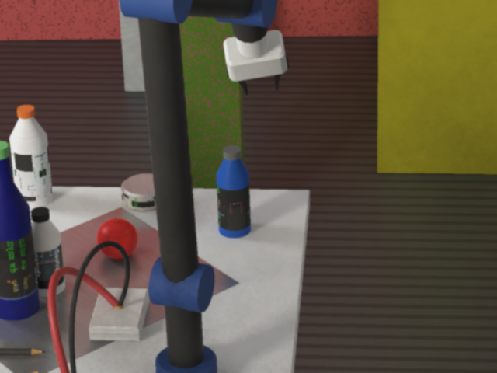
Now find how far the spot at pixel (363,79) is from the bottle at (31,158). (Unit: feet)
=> 7.3 ft
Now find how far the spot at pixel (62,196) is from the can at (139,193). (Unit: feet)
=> 0.5 ft
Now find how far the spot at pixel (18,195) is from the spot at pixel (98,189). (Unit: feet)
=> 1.5 ft
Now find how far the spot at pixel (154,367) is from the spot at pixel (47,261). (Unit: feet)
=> 0.9 ft
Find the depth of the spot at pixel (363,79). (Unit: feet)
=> 17.2 ft
